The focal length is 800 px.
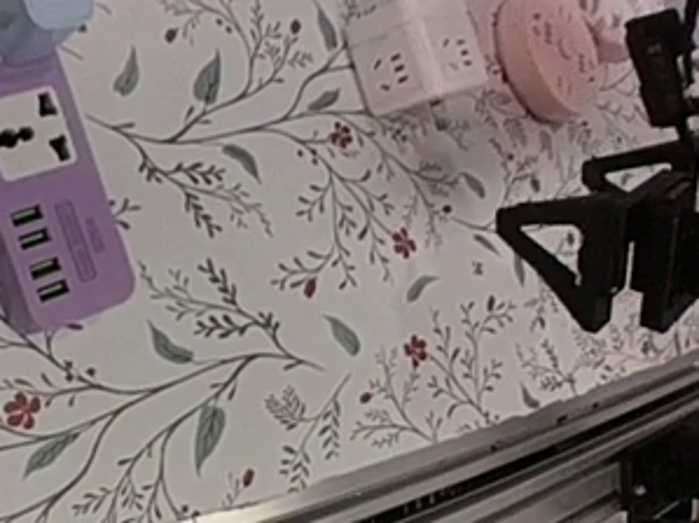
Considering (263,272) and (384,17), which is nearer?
(263,272)

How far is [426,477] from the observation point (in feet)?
1.53

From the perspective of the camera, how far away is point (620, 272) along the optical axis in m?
0.36

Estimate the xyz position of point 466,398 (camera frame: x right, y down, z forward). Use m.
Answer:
(0.075, 0.085, 0.496)

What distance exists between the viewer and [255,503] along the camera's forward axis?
38.1 centimetres

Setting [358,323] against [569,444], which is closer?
[358,323]

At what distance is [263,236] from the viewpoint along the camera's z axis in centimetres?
40.4

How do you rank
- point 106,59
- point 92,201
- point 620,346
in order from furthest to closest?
point 620,346 > point 106,59 > point 92,201

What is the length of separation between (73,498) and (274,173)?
194 millimetres

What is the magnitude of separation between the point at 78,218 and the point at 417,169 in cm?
24.1

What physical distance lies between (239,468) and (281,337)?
0.07 m

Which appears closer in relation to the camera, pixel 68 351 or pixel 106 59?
pixel 68 351

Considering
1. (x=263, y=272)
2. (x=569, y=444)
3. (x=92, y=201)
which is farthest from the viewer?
(x=569, y=444)

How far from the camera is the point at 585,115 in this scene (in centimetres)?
64.1

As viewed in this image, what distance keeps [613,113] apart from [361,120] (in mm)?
316

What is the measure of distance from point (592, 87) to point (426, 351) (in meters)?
0.27

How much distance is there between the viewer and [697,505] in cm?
69.3

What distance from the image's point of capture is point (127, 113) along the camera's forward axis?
0.36 metres

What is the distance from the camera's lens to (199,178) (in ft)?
1.25

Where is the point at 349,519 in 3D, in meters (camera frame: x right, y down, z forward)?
(0.002, 0.142, 0.425)

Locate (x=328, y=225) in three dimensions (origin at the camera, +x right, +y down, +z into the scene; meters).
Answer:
(-0.011, -0.020, 0.435)

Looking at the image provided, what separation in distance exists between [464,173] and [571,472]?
238mm

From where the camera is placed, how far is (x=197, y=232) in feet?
1.24
